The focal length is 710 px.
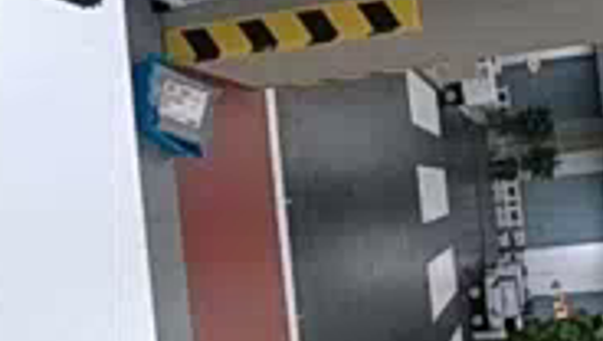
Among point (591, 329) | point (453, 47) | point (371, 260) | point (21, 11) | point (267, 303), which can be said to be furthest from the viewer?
point (591, 329)

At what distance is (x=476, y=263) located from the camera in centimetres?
1015.8

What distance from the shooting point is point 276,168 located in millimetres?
3244

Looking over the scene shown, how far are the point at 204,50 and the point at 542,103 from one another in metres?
9.067

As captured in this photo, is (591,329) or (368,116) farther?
(591,329)

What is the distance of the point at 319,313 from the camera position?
11.843 feet

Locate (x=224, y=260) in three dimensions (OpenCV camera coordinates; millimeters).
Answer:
(-275, 335, 2677)

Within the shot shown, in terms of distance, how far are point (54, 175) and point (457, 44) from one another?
83.71 inches

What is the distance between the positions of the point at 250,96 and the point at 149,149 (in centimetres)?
85.2

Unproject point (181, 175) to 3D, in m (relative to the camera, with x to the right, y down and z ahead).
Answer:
(-0.389, 0.017, 2.434)

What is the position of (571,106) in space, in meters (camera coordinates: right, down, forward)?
(4.086, -0.966, 10.323)

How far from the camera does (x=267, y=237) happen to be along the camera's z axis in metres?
3.068

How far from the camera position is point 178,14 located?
7.319ft

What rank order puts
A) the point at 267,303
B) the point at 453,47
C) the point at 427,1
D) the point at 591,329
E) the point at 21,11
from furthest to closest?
the point at 591,329
the point at 267,303
the point at 453,47
the point at 427,1
the point at 21,11

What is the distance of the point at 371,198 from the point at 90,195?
4436mm

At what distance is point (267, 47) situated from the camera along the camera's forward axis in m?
2.209

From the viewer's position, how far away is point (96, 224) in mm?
467

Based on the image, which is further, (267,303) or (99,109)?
(267,303)

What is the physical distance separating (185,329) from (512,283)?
24.973 ft

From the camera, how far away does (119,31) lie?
1.676 ft

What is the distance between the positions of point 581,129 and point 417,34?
29.373 ft

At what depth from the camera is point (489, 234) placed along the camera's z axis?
10.594 metres

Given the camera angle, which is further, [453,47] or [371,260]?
[371,260]
